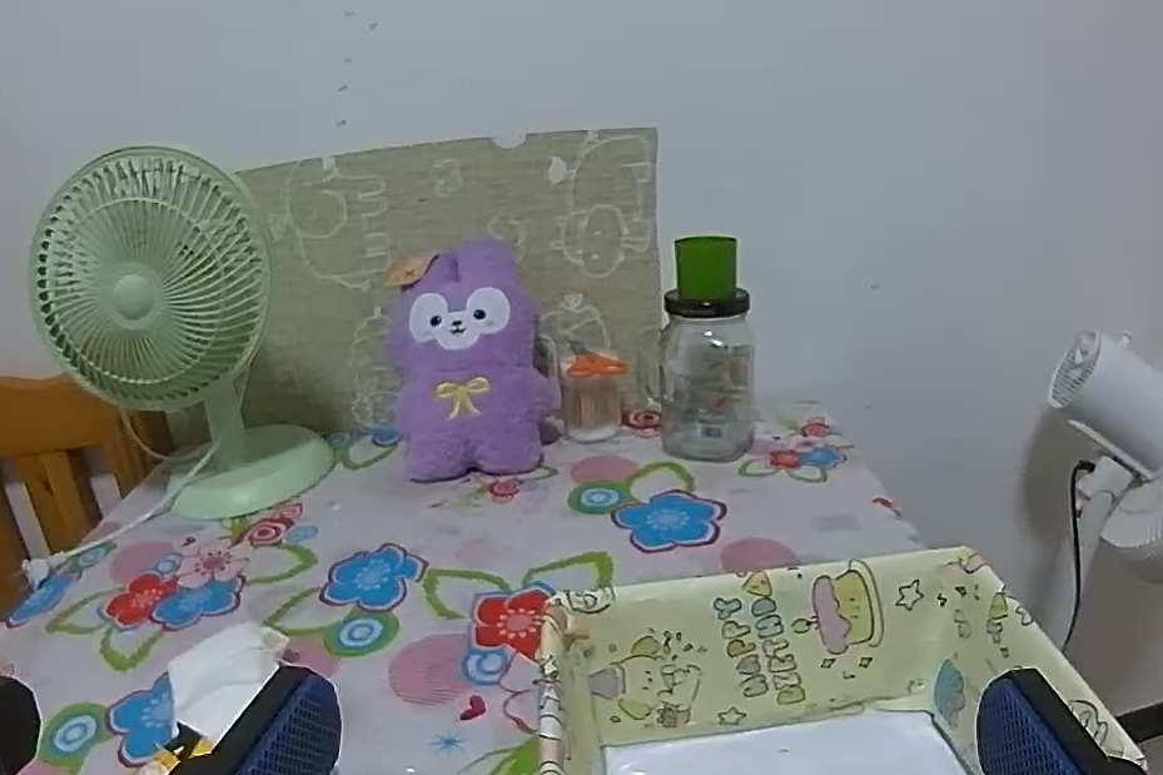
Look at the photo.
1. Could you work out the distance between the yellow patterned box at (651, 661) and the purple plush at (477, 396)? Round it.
Approximately 0.37 meters.
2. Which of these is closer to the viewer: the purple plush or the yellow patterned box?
The yellow patterned box.
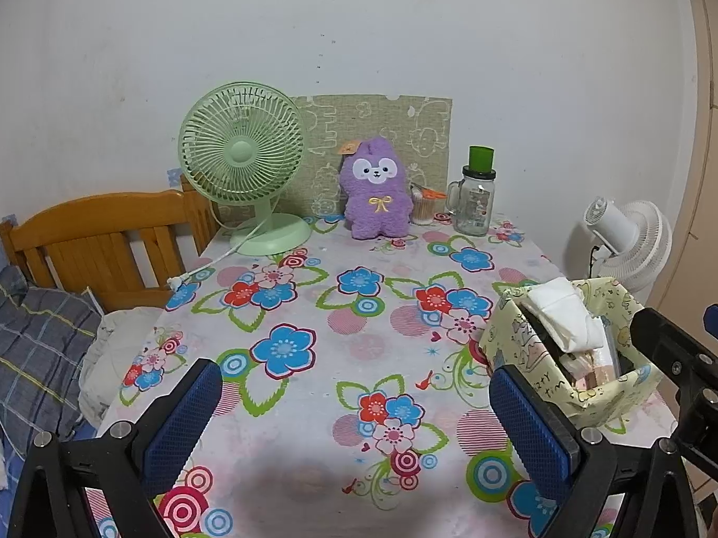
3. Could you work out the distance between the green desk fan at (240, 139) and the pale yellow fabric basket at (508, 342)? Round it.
Approximately 0.46 meters.
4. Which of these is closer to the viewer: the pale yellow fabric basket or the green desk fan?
The pale yellow fabric basket.
